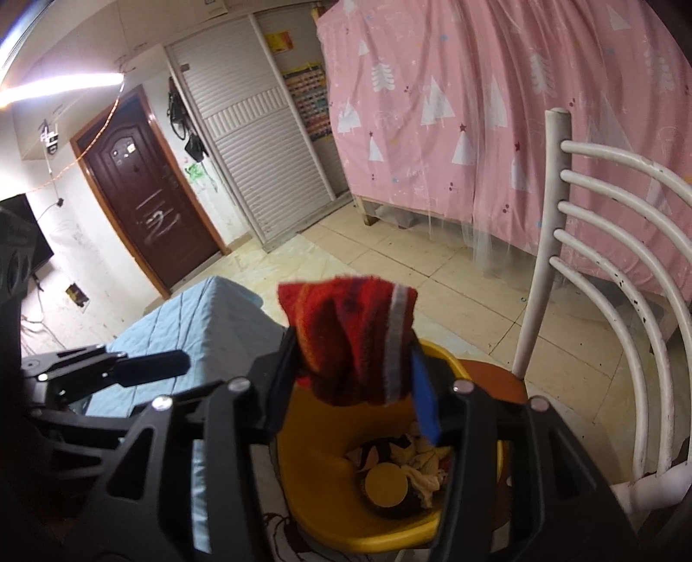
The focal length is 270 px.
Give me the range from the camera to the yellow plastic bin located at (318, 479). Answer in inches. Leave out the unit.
9.9
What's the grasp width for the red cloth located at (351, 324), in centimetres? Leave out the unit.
4.6
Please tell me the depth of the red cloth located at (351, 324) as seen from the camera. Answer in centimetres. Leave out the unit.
10.2
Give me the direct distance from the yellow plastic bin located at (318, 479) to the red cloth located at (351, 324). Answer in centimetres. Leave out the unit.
27.9
